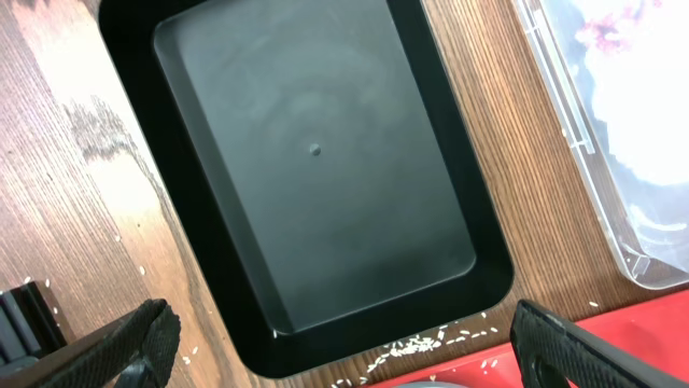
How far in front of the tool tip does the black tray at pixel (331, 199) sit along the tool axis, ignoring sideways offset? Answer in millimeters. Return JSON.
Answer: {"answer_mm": 160}
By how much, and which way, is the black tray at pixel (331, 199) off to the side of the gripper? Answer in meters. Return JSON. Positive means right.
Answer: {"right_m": -0.010}
